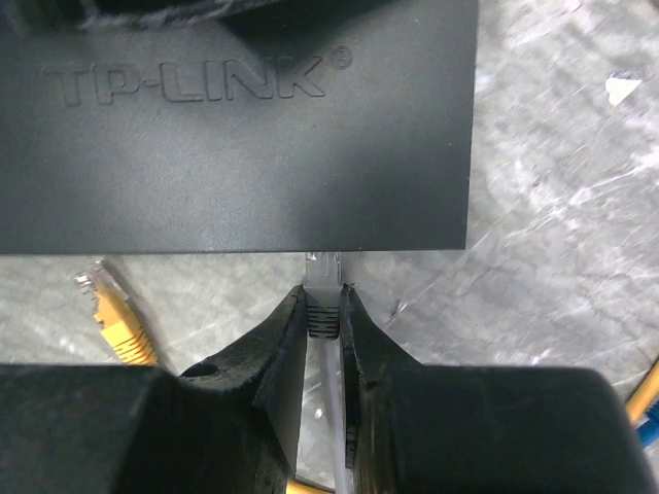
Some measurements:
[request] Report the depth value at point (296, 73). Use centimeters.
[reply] About 10.9 centimeters.
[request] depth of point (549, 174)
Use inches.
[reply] About 5.4 inches.
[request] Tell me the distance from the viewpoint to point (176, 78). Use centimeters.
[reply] About 10.9 centimeters.
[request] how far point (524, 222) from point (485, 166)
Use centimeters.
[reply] About 2.5 centimeters.
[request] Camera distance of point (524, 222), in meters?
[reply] About 0.142 meters.
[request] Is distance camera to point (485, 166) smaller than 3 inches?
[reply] No.
